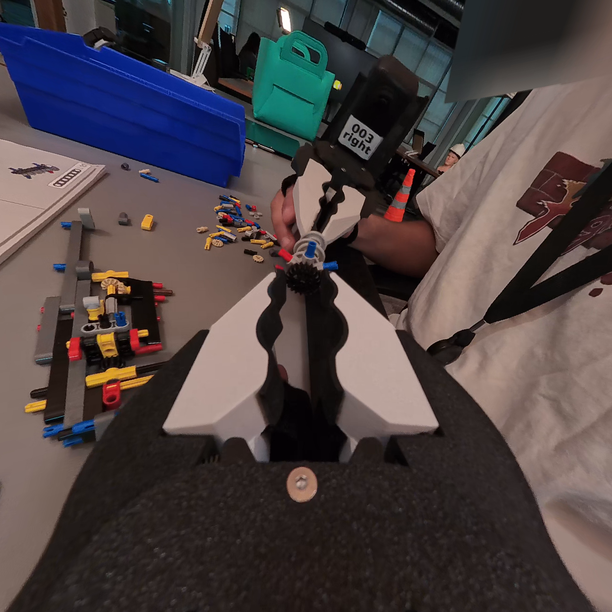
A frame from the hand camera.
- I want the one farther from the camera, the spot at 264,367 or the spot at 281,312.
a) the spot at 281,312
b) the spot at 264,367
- a) the spot at 281,312
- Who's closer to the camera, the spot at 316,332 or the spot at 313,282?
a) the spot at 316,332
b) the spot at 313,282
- b) the spot at 313,282
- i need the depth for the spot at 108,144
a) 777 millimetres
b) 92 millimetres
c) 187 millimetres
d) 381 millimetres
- d) 381 millimetres
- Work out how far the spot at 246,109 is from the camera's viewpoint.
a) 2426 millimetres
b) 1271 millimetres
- b) 1271 millimetres
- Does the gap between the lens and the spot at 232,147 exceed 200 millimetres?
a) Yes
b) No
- a) Yes
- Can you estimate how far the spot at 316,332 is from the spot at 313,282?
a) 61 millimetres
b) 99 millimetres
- b) 99 millimetres
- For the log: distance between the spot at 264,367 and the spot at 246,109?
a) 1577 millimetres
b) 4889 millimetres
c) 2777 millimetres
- a) 1577 millimetres
